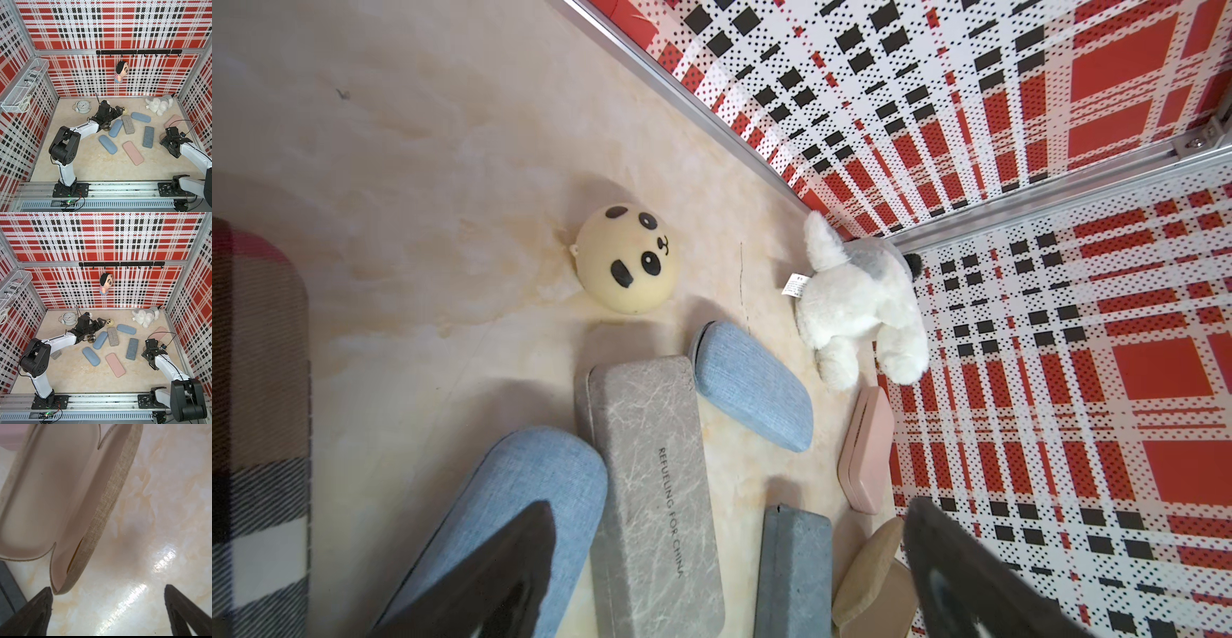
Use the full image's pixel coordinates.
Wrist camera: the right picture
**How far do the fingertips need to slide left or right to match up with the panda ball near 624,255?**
Left by 6.0 centimeters.

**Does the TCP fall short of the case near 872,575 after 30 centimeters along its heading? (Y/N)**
N.

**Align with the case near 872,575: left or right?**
Right.

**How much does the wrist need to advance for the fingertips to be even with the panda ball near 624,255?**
14.0 centimeters.

